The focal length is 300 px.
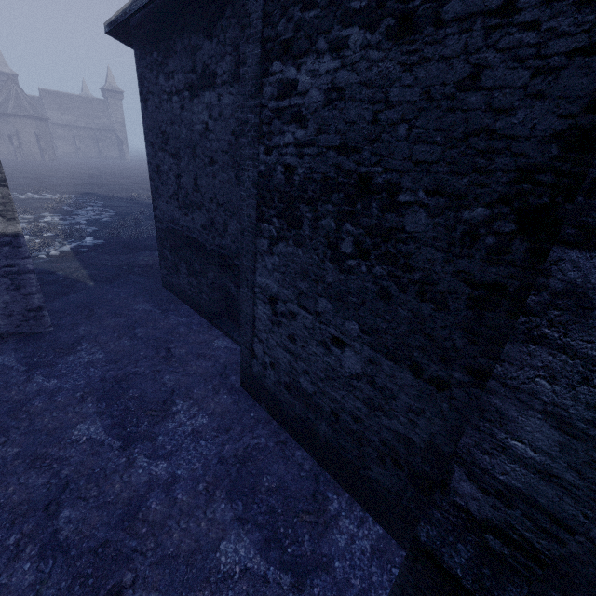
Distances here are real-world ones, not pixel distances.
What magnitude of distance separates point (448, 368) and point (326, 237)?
6.45ft

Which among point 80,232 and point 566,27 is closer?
point 566,27

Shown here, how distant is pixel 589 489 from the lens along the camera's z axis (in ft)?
4.76

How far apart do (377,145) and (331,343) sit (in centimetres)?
240

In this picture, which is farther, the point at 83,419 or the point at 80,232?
the point at 80,232

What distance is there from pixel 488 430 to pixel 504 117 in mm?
2150

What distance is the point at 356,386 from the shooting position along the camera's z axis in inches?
153

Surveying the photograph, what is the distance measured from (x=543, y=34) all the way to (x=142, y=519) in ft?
20.7

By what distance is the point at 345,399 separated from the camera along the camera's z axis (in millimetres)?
4090

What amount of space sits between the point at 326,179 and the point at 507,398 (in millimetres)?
2770

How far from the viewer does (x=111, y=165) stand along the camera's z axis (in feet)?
197

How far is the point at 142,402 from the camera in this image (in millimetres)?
5820

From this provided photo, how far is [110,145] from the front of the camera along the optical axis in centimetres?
7275

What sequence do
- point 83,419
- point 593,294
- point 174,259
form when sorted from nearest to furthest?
1. point 593,294
2. point 83,419
3. point 174,259

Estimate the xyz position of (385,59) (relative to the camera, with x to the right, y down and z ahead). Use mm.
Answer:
(777, -2132, 2660)

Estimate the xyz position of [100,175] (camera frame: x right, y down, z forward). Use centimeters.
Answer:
(-2750, -1702, 4141)

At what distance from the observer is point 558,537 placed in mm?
1585

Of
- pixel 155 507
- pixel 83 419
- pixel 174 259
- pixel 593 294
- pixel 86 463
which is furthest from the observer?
pixel 174 259

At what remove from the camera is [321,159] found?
3.43 metres

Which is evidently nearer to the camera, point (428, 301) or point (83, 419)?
point (428, 301)

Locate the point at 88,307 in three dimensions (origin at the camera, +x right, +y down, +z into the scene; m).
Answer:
(-6.25, 0.29, 8.91)

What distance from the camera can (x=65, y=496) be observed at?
13.7 feet

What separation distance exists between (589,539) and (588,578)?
393 mm
